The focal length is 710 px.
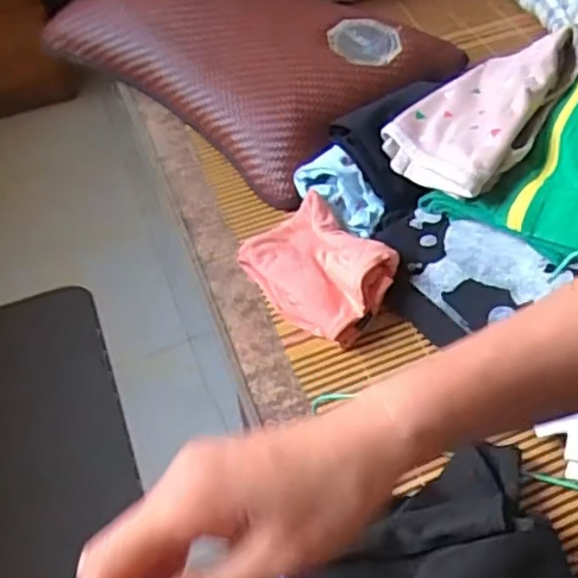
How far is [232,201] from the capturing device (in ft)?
2.476

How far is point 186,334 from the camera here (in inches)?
49.84

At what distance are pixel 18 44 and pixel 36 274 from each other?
44.6 centimetres

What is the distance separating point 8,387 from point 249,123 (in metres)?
0.763

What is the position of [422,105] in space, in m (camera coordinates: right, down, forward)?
(0.135, -0.185, 0.703)

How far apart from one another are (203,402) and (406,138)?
0.749 meters

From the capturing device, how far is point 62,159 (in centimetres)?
149.8

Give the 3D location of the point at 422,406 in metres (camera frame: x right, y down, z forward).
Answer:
(0.054, 0.047, 0.283)

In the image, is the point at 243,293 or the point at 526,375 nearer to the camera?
the point at 526,375

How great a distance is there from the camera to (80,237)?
1457 mm

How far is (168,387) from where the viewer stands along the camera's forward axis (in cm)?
128.4

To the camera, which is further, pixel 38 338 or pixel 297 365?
pixel 38 338

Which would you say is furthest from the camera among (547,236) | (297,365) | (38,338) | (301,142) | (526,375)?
(38,338)

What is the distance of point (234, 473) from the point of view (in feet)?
0.851

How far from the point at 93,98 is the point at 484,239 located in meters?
1.063

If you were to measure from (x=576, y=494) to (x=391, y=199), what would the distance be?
319mm

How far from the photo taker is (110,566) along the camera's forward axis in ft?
0.826

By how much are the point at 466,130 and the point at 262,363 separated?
28.0 centimetres

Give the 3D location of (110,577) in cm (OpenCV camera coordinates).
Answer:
(-6.1, 9.9, 25.1)

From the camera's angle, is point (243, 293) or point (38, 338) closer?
point (243, 293)

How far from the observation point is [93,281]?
4.509 ft

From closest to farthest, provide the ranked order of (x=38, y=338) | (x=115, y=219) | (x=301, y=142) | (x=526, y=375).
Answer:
1. (x=526, y=375)
2. (x=301, y=142)
3. (x=38, y=338)
4. (x=115, y=219)

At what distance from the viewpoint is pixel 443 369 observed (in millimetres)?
299
